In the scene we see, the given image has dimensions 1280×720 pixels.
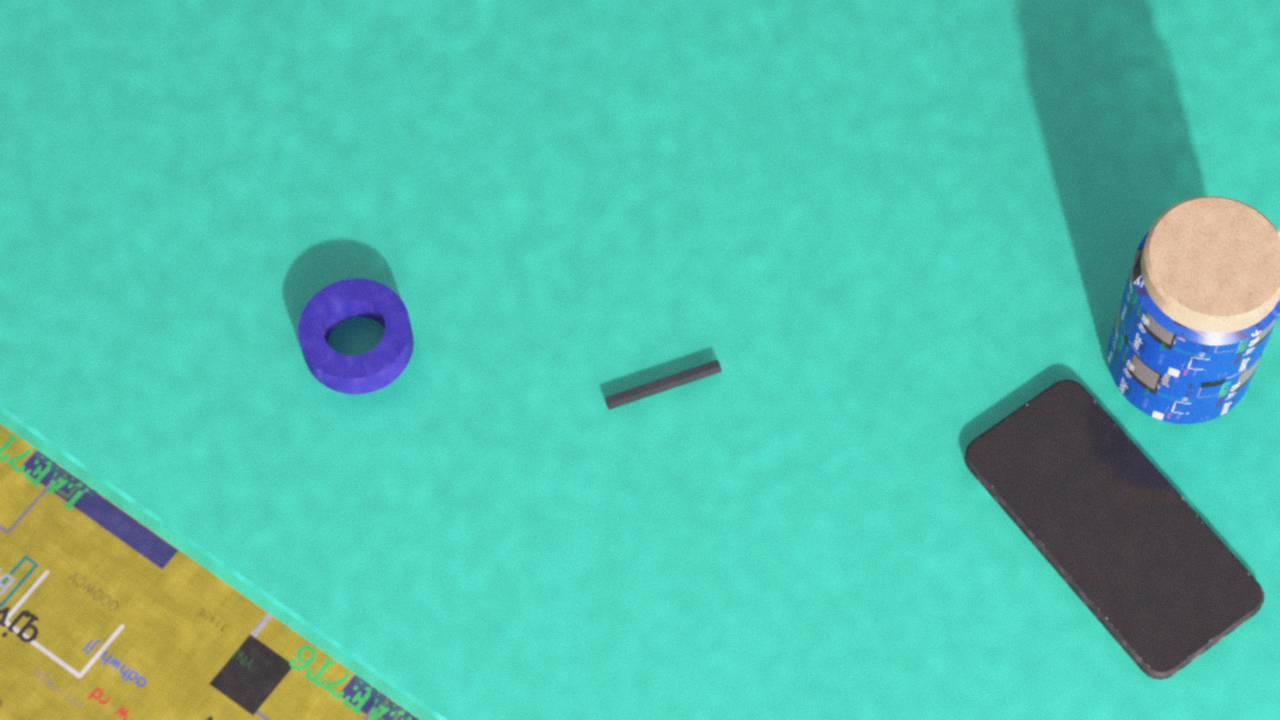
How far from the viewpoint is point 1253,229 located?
127.7 centimetres

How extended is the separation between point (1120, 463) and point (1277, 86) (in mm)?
248

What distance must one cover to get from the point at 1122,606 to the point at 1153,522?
4.8 centimetres

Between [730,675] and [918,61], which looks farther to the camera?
[918,61]

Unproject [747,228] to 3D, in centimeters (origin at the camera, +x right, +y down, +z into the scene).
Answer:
(5.7, -6.9, 141.5)

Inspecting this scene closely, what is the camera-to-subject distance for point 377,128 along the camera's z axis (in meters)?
1.447

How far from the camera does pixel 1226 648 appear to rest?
1.306 metres

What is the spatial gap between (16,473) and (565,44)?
38.33 inches

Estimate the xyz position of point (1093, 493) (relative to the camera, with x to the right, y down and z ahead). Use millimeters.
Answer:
(226, 67, 1335)

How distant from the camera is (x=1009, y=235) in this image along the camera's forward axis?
55.50 inches

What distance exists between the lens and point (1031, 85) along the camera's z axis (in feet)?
4.757

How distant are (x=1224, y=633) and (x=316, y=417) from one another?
1.532ft

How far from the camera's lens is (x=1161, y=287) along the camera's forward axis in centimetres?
126.4

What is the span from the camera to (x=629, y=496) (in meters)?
1.348

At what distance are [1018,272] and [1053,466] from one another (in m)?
0.115

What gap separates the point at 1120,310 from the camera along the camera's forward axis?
4.359ft

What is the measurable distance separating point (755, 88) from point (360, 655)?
0.380 meters

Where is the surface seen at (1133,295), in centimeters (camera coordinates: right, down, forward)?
(23.8, -3.1, 129.2)

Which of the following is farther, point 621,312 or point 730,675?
point 621,312

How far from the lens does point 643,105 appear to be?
1.449 meters

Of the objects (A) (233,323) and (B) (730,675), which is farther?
(A) (233,323)
